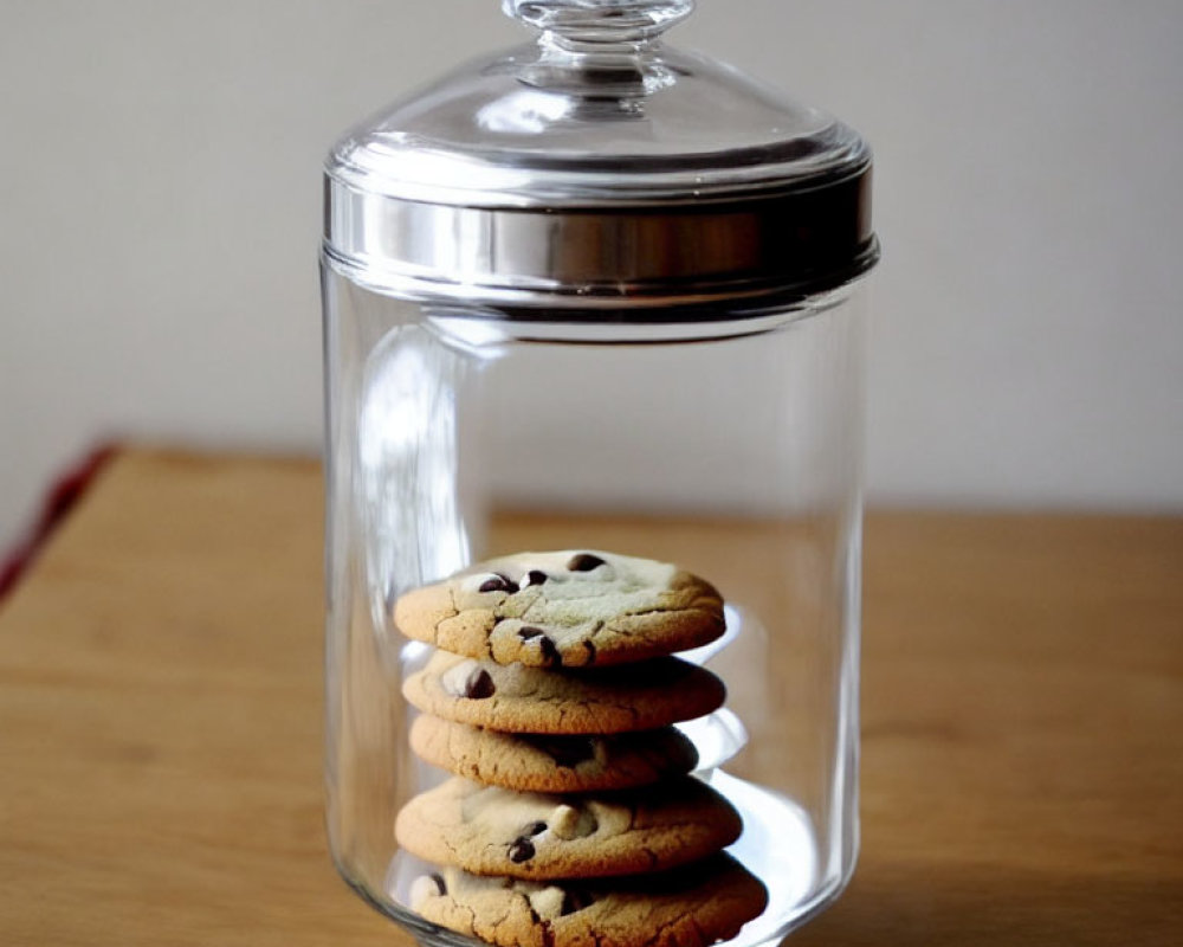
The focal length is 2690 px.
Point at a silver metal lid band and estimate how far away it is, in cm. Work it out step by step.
Position in the image: (608, 249)
Edge pixels: (329, 249), (873, 244)
Apparent size = sqrt((873 - 329)**2 + (249 - 244)**2) = 544 px
Real size ~ 11.4 cm
Distance = focal length * real size / apparent size = 2690 * 11.4 / 544 = 56.4 cm
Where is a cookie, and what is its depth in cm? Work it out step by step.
Position in the image: (566, 829)
Edge pixels: (395, 831), (741, 826)
Apparent size = sqrt((741 - 395)**2 + (831 - 826)**2) = 346 px
Real size ~ 7.5 cm
Distance = focal length * real size / apparent size = 2690 * 7.5 / 346 = 58.3 cm
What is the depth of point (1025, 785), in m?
0.73
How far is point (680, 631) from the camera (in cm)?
58.9
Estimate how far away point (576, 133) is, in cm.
56.7
